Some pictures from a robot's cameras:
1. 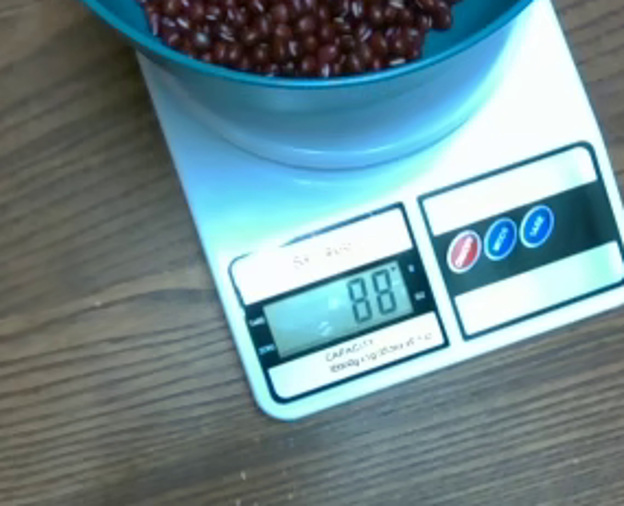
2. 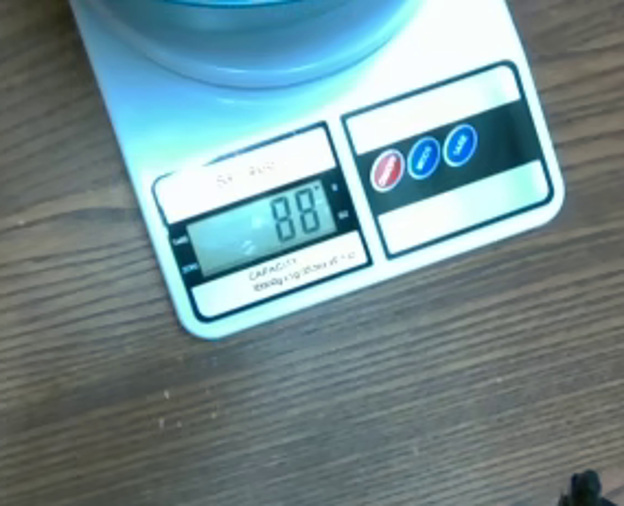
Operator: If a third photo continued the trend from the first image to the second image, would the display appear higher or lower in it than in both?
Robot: higher
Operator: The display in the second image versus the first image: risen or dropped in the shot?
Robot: risen
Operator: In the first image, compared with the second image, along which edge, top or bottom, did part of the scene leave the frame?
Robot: bottom
